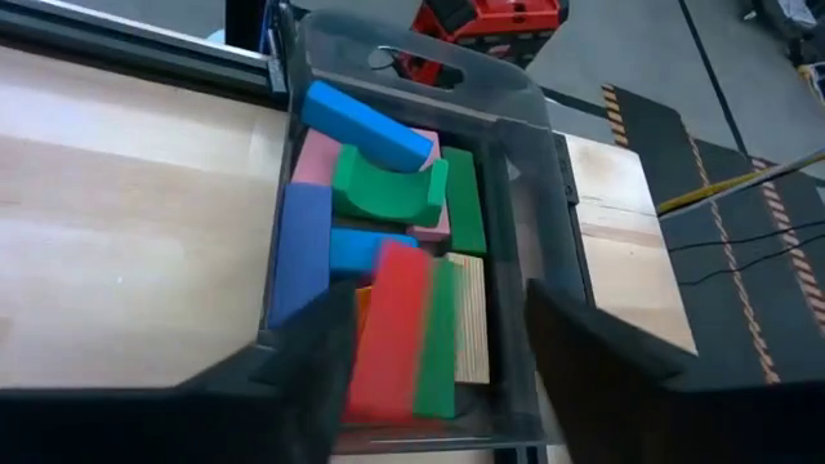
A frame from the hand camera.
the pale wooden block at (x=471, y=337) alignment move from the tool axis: 2cm to the right; 8cm down.
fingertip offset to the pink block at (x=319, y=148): 6cm to the left; 2cm up; 14cm forward.
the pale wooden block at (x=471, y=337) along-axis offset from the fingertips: 10cm.
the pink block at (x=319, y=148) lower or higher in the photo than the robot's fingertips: Higher.
